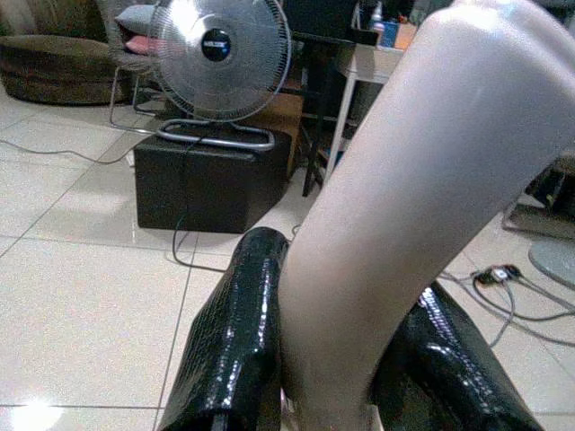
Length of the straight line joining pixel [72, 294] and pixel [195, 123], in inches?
25.9
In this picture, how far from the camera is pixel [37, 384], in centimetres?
71.8
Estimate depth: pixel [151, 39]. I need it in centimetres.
103.2
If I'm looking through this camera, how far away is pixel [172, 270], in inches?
40.5
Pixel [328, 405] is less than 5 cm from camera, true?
no
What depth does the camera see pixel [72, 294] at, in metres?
0.905
